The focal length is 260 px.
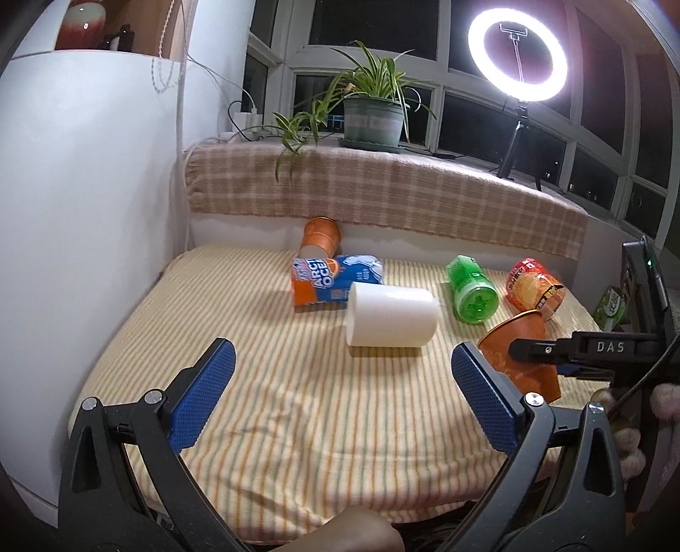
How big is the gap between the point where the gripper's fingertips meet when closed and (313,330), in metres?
0.194

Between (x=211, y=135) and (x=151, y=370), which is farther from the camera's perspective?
(x=211, y=135)

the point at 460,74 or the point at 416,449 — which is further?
the point at 460,74

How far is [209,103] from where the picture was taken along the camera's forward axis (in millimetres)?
461

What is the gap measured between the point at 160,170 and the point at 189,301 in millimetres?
261

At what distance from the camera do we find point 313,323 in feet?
1.073

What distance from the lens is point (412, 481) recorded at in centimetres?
15.5

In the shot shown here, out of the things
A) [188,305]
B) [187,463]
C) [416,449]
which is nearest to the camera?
[187,463]

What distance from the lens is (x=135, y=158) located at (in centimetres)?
29.9

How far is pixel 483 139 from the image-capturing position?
1.033m

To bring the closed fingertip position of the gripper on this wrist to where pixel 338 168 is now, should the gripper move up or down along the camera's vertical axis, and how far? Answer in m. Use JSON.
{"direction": "up", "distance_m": 0.208}

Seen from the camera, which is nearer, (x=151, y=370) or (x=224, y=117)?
(x=151, y=370)

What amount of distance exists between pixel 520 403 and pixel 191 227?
583mm

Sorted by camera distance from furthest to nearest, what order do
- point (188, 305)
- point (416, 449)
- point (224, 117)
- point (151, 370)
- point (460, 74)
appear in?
point (460, 74)
point (224, 117)
point (188, 305)
point (151, 370)
point (416, 449)

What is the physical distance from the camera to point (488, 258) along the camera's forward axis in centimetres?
49.9

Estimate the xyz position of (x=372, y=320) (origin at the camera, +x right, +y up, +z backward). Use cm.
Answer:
(3.2, -5.2, -26.1)

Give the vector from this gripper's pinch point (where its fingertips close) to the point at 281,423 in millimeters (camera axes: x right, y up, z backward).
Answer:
(-53, -104, -70)

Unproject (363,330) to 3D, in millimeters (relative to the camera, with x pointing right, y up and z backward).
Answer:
(23, -63, -262)

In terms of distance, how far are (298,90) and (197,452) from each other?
126.6cm

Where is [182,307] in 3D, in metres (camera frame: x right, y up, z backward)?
(-0.222, -0.054, -0.317)

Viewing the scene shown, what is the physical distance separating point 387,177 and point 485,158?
3.253 feet

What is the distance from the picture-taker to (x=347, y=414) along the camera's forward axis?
21.8 cm

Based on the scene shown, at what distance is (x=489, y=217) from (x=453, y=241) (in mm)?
92

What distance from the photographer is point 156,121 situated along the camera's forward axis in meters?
0.321

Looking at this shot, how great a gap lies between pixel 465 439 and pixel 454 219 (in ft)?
1.261

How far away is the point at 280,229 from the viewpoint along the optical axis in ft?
1.618

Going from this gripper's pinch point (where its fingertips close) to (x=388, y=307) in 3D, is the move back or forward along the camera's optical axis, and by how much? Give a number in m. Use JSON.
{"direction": "forward", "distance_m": 0.134}
